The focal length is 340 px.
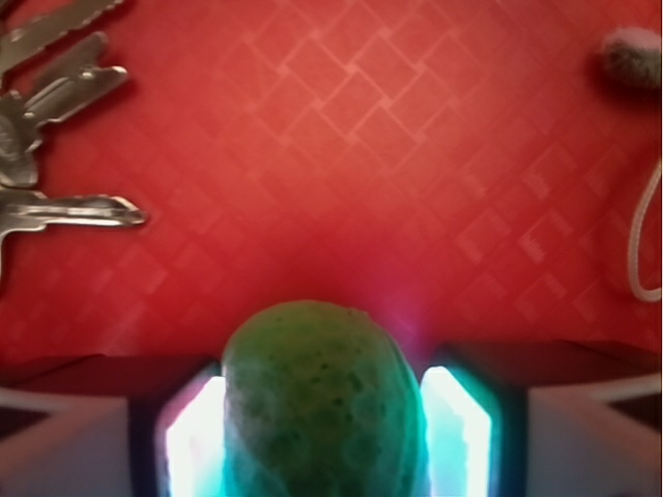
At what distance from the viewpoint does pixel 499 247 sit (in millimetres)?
66

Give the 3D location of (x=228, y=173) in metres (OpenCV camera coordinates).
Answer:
(-0.017, -0.016, 0.066)

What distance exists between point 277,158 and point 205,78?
0.80 inches

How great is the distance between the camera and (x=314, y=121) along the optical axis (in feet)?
0.21

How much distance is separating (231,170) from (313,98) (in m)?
0.02

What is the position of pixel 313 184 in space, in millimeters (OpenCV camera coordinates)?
(0, -13, 66)

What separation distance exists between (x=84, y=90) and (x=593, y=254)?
105 mm

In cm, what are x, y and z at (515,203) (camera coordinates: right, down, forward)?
(3.9, -1.0, 6.4)

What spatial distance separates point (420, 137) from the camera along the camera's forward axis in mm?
64

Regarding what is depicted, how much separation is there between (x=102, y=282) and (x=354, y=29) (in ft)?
0.23

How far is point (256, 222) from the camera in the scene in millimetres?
67

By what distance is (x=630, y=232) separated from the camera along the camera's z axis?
0.06 metres

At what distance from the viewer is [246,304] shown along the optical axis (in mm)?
70

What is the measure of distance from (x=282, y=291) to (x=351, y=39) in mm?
50

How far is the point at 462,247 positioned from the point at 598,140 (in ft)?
0.11

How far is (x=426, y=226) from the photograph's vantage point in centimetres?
6.6

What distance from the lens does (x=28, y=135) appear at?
0.06 m

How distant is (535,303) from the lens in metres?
0.07
